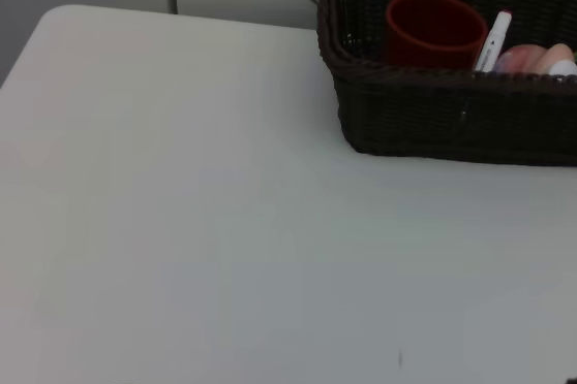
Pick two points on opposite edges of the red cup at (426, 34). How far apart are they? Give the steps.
Real size ≈ 8.4 cm
Edge pixels: (387, 34), (486, 34)
Apparent size = 486 − 387 = 99 px
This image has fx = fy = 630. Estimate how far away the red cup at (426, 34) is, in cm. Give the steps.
Depth = focal length × real size / apparent size = 630 × 8.4 / 99 = 53.5 cm
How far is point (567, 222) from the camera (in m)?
0.532
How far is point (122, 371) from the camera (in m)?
0.402
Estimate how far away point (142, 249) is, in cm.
46.4
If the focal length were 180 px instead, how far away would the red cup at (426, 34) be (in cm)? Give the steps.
Depth = focal length × real size / apparent size = 180 × 8.4 / 99 = 15.3 cm
